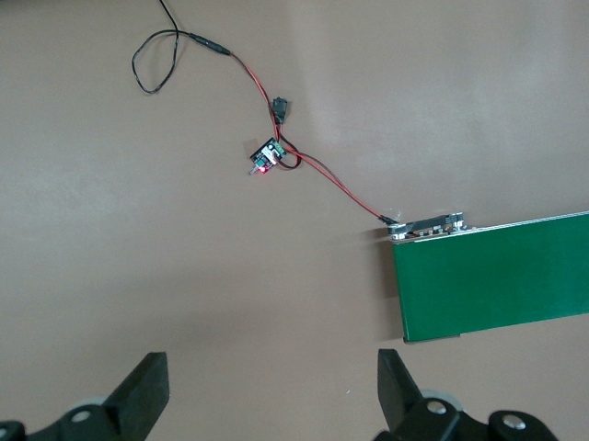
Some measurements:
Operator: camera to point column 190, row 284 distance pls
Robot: 587 millimetres
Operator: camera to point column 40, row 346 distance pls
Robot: 594 millimetres
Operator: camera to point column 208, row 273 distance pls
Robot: 585 millimetres
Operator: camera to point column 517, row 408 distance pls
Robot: 606 millimetres
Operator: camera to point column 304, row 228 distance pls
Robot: 580 millimetres
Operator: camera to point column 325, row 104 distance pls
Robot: 564 millimetres
